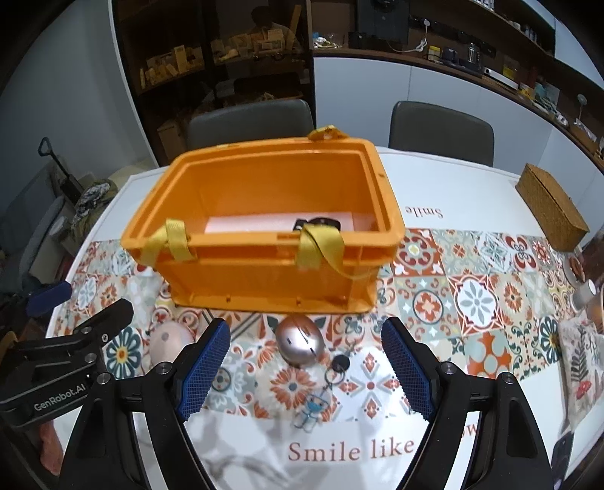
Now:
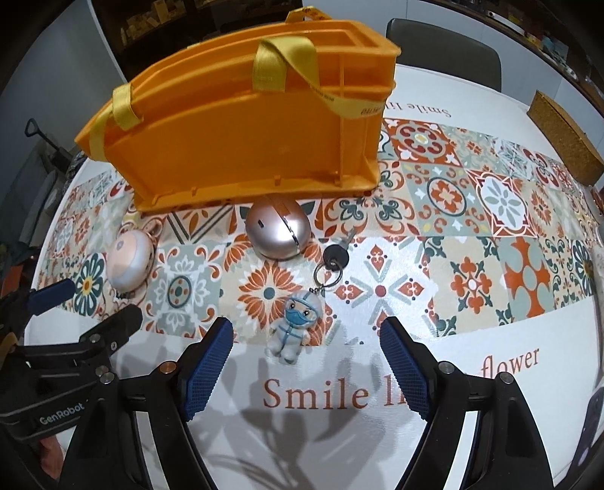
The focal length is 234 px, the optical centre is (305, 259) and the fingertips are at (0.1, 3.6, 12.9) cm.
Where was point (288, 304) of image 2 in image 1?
[309, 398]
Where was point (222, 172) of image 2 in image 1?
[255, 291]
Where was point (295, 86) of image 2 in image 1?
[325, 263]
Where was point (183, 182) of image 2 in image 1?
[218, 288]
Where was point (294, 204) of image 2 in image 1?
[312, 325]
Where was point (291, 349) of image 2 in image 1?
[309, 425]
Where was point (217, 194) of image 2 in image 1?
[249, 305]
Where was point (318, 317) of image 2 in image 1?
[327, 405]
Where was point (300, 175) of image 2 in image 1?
[316, 297]
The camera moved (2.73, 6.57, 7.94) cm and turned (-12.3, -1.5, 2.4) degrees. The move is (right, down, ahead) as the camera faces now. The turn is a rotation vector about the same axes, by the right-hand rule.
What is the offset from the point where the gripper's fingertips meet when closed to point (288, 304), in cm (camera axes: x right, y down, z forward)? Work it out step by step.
Match in image 1: (309, 398)
Lens distortion: too large to triangulate
Estimated depth ~ 16.4 cm
Right of the camera = (x - centre x) * depth / focal length = (288 - 305) * 16.4 / 234 = -1.2 cm
Down from the camera = (y - centre y) * depth / focal length = (304 - 259) * 16.4 / 234 = 3.2 cm
From the fingertips = (right, down, depth) - fingertips = (-1.2, 3.2, 16.4) - (0.1, 3.6, 12.9) = (-1.3, -0.4, 3.5) cm
Between the fingers? no
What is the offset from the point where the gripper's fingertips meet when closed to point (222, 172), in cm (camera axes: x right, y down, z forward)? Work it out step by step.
Match in image 1: (255, 291)
Lens distortion: too large to triangulate
Estimated depth ~ 20.8 cm
Right of the camera ~ -8.2 cm
Down from the camera ~ -8.6 cm
From the fingertips = (right, down, depth) - fingertips = (-8.2, -8.6, 20.8) - (0.1, 3.6, 12.9) = (-8.3, -12.2, 7.9) cm
Between the fingers? no
